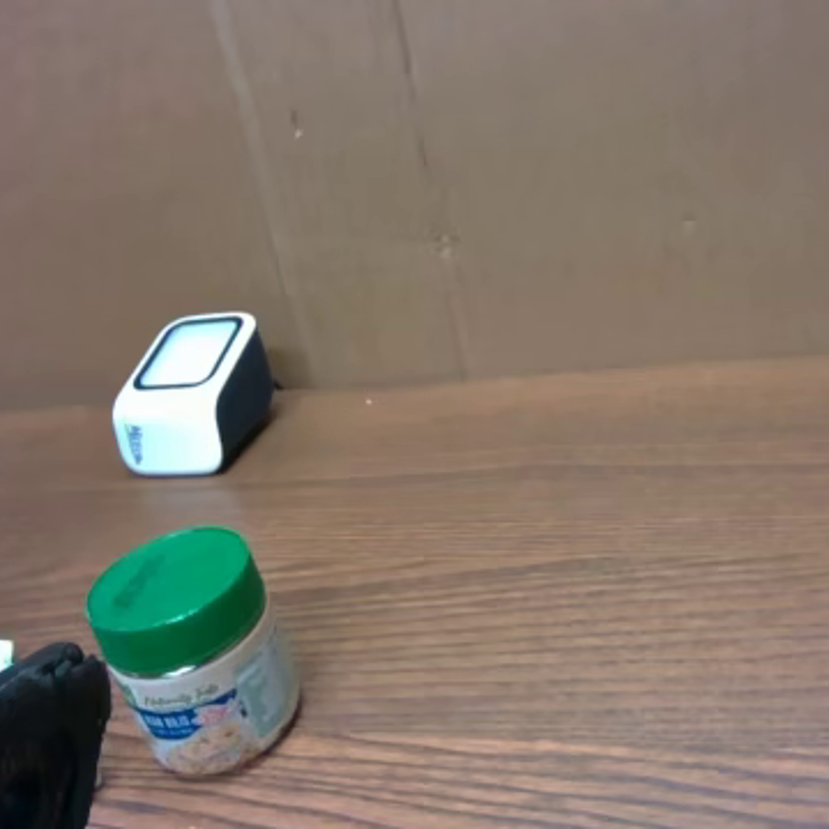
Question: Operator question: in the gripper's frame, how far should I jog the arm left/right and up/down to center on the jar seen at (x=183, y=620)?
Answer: 4.6 inches left, then 4.6 inches down

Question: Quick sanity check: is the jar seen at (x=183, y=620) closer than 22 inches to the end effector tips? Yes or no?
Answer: Yes

